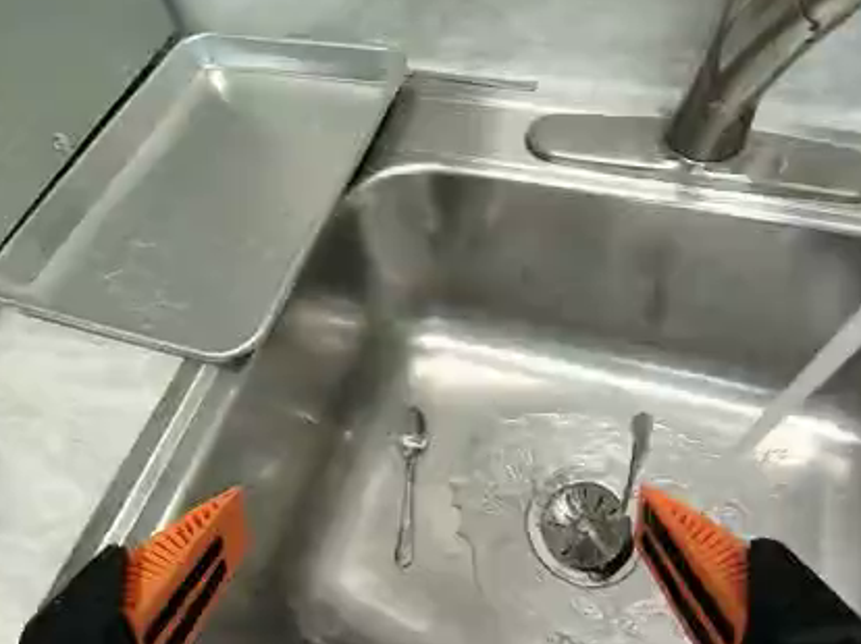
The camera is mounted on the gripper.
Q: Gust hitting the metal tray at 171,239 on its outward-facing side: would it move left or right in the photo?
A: Right
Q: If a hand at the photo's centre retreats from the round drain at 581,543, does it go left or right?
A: Left
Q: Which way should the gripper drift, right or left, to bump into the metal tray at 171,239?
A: Left
